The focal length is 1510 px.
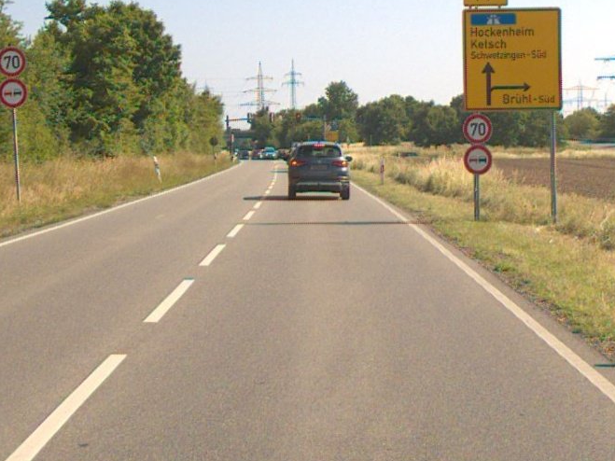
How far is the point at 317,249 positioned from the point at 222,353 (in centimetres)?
1069

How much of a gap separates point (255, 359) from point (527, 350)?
6.69 ft

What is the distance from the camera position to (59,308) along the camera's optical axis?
556 inches

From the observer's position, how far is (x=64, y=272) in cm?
1792

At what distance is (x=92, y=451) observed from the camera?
7590 mm

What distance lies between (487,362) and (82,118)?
52770mm

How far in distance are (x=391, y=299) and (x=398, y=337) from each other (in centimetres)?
287

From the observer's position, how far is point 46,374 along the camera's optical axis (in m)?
10.0

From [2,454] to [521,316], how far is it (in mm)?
6704

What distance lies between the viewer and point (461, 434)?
26.4 feet

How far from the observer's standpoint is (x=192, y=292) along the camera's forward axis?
15.7m

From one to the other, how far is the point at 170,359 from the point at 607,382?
3059mm

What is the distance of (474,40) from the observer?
3061cm

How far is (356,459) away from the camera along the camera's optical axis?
733 centimetres

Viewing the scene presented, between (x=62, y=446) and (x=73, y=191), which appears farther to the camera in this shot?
(x=73, y=191)

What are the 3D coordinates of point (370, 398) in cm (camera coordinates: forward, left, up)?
(915, -38, -96)

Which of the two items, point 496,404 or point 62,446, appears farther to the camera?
point 496,404

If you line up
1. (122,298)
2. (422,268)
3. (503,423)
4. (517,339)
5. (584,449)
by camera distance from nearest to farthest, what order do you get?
(584,449) → (503,423) → (517,339) → (122,298) → (422,268)

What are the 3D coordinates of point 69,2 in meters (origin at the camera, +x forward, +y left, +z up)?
(67.23, 10.64, 9.72)

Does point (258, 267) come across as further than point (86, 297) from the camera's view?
Yes

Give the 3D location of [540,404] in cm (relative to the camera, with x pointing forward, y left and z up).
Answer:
(897, -139, -98)

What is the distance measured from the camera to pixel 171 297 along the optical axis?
15018 mm

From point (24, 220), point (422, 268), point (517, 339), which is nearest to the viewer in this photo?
point (517, 339)
